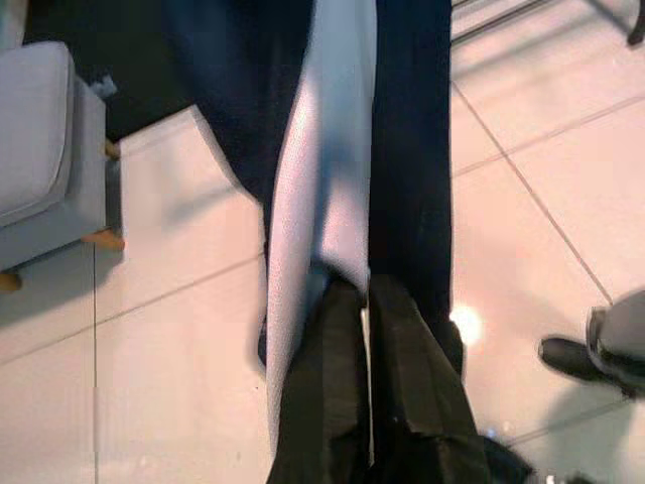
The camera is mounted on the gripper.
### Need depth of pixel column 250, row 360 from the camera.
33.3 in

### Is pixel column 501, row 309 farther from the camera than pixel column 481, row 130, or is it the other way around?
pixel column 481, row 130

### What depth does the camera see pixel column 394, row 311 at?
3.0 in

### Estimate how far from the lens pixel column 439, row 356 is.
2.7 in

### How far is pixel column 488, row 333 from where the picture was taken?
30.1 in

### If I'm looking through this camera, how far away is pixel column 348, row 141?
3.8 in

